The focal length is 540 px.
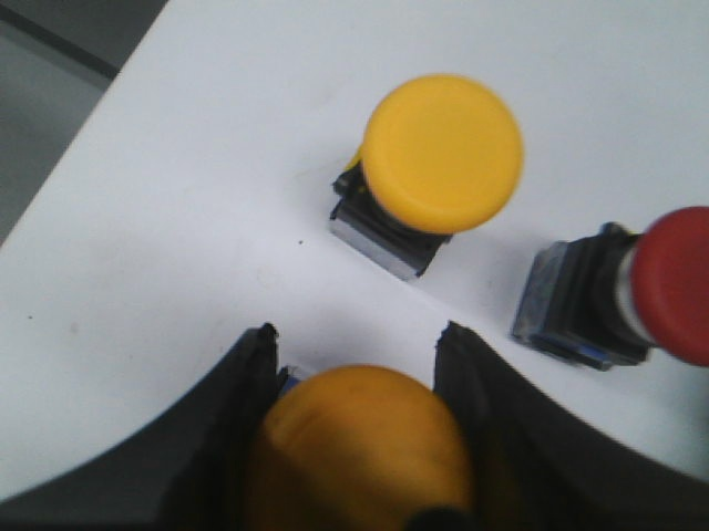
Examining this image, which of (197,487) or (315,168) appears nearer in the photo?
(197,487)

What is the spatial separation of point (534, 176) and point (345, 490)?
0.513 ft

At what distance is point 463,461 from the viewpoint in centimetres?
9.7

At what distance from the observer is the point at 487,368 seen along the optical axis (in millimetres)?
103

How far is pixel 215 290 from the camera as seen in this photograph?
0.190 metres

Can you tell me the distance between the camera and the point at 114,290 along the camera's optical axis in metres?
0.186

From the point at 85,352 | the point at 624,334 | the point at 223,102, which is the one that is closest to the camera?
the point at 624,334

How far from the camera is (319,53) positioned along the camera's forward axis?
21.1 cm

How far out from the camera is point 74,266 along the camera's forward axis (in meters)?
0.186

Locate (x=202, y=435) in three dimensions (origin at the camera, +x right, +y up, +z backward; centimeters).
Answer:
(-2.2, -2.8, -7.8)

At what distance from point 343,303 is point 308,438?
99mm

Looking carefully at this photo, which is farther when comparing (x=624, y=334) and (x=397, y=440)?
(x=624, y=334)

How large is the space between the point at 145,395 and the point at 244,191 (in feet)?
0.252

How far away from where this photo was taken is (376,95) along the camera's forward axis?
0.692 feet

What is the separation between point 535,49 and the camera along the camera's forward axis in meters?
0.222

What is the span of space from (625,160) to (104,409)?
21.2 cm

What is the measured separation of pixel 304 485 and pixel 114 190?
139mm

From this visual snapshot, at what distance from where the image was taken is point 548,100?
21.9 cm

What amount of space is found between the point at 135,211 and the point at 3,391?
71mm

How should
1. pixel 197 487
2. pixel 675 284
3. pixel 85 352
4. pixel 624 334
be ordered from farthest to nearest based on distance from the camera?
pixel 85 352
pixel 624 334
pixel 675 284
pixel 197 487

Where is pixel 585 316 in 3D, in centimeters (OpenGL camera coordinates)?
(6.9, -2.3, -16.3)

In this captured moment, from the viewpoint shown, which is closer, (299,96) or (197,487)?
(197,487)

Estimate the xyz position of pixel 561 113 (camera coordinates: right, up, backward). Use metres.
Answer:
(0.082, 0.051, -0.218)
